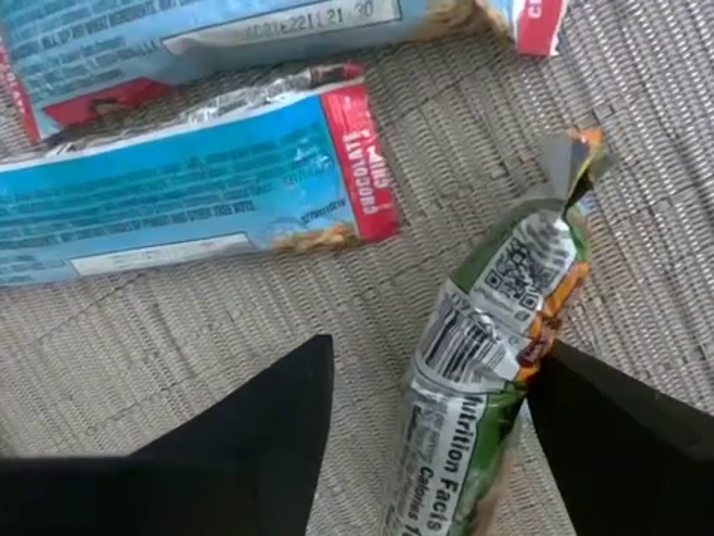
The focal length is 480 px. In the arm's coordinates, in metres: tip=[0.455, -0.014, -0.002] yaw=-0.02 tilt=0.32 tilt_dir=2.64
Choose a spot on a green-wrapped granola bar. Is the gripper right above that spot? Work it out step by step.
Green-wrapped granola bar: at (490, 378)
Going straight down, the gripper lands at: (431, 351)
Gap right in the picture ≈ 0.015 m
Gap up in the picture ≈ 0.004 m
Picture right, in the arm's axes = (cos(yaw), sin(yaw)) = (cos(-0.02), sin(-0.02)) = (1.000, -0.020)
Picture up, in the arm's axes = (-sin(yaw), cos(yaw)) = (0.020, 1.000)
Move = gap right × picture right + gap up × picture up = 0.015 × (1.000, -0.020) + 0.004 × (0.020, 1.000) = (0.015, 0.004) m
Target = tip + move = (0.455, -0.014) + (0.015, 0.004) = (0.470, -0.010) m
Length of the move = √(0.015² + 0.004²) = 0.016 m
Lined up (within 0.02 m)? 0.016 < 0.02, so yes
